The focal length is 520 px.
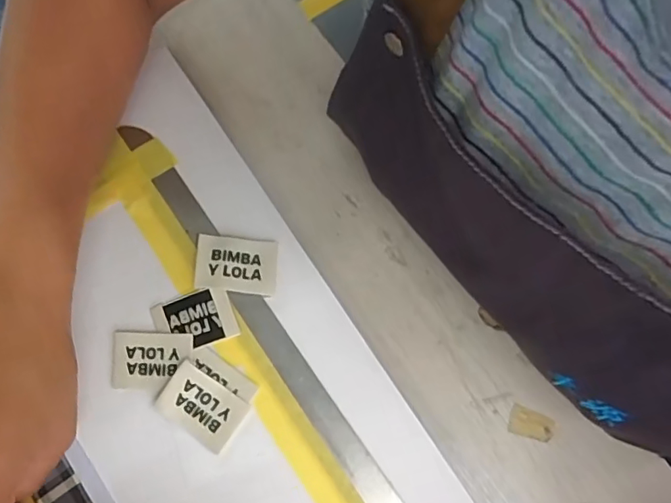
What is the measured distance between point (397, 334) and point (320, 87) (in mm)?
181

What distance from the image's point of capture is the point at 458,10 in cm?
24.5

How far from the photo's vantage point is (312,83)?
1.280 feet

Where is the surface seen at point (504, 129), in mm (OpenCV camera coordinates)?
(69, -50, 251)

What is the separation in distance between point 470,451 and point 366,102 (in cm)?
21.2

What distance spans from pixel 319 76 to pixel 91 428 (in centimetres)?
28.3

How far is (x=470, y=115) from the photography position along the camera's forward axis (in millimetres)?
255

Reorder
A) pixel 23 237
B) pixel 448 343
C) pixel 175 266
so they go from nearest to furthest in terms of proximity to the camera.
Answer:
1. pixel 23 237
2. pixel 175 266
3. pixel 448 343

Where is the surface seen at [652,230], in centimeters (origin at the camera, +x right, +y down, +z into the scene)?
(11.7, -0.5, 22.7)

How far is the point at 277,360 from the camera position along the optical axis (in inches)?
12.11

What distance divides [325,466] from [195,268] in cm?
14.1

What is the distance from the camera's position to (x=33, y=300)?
238 mm

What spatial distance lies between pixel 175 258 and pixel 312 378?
11.3 centimetres

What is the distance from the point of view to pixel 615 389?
0.857ft

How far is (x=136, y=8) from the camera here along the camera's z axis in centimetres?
29.7

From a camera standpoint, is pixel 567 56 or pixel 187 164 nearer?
pixel 567 56

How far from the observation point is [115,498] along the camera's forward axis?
0.877 feet

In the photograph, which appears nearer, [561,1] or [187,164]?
[561,1]

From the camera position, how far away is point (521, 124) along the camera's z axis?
0.246m

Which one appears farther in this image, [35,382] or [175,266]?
[175,266]

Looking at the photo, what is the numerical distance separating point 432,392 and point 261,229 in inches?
5.87

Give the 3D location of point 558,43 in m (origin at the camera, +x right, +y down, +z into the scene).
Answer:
(0.080, -0.075, 0.228)

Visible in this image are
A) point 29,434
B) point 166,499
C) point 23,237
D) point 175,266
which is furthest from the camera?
point 175,266
